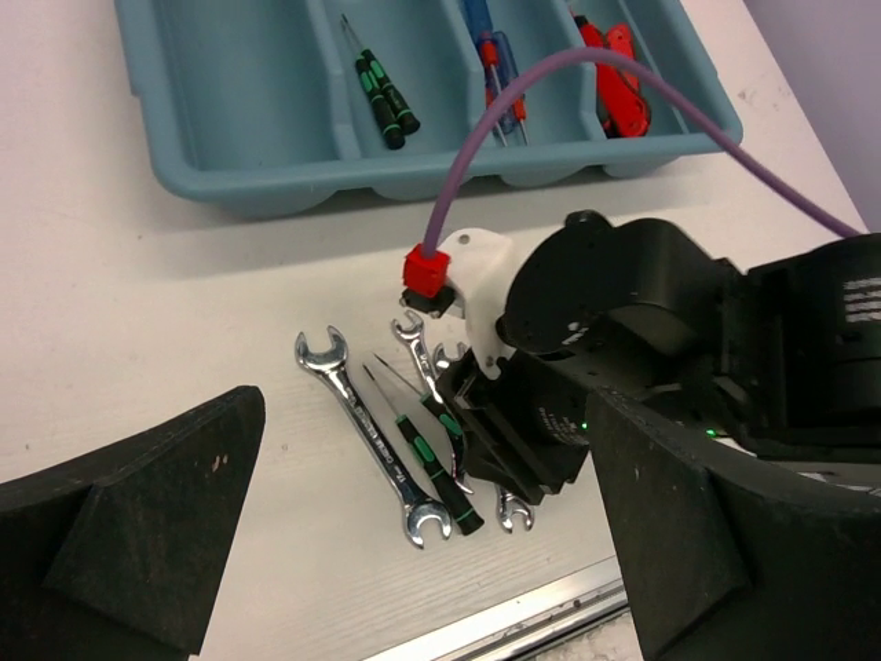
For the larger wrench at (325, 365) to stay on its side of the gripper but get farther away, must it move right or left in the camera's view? Left
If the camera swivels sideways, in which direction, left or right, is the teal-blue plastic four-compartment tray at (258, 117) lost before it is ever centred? Right
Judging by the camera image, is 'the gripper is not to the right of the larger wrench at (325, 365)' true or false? False
